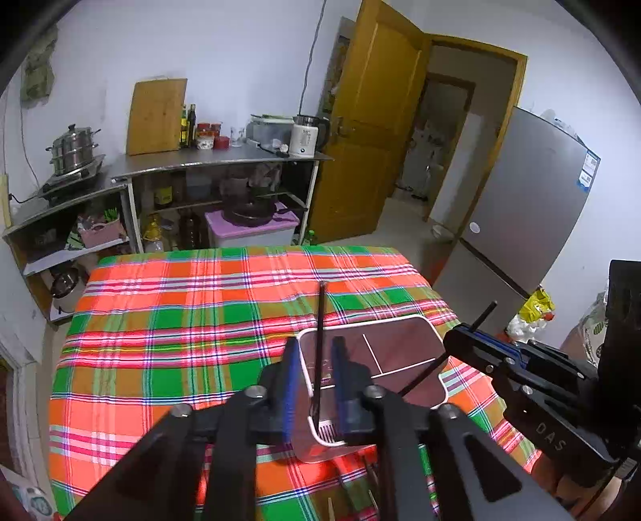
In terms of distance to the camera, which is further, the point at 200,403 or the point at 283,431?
the point at 200,403

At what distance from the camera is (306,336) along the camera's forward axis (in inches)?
8.23

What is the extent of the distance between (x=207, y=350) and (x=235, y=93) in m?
1.499

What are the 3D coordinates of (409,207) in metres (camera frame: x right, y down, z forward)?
(1.304, -1.031, 3.218)

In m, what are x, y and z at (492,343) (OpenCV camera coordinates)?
(0.111, 0.040, 0.124)

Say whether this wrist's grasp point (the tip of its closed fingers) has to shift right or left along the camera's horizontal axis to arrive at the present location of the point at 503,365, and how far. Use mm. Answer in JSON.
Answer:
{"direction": "right", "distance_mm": 105}

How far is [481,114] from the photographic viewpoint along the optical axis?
181.9cm

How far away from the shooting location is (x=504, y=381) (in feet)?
0.307

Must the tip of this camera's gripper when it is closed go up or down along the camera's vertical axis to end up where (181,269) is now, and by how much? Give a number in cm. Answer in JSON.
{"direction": "up", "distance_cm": 5.5}

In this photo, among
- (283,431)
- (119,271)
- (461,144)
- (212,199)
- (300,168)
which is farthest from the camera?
(461,144)

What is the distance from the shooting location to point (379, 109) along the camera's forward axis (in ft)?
4.487

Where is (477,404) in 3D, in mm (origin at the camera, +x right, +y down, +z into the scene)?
(267, 208, 308)

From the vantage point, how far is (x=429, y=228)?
279.4 centimetres

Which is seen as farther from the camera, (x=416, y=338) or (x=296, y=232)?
(x=296, y=232)

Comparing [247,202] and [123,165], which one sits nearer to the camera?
[123,165]

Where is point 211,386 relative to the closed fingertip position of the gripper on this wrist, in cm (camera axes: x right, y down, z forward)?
(-13.2, 9.8, 13.6)

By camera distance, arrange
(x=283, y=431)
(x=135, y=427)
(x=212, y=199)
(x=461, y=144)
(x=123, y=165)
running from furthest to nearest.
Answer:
(x=461, y=144) → (x=212, y=199) → (x=123, y=165) → (x=135, y=427) → (x=283, y=431)

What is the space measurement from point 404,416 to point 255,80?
169.6 cm

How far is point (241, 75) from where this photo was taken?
104.1cm

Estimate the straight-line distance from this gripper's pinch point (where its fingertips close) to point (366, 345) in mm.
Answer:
117

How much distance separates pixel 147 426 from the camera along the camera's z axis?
0.200 metres

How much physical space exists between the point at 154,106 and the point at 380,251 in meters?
1.369

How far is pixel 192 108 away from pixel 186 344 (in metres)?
1.377

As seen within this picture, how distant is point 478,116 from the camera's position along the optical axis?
6.086 ft

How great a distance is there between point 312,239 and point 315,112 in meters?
0.965

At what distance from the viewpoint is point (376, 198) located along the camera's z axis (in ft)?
6.579

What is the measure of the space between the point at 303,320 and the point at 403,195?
3510 mm
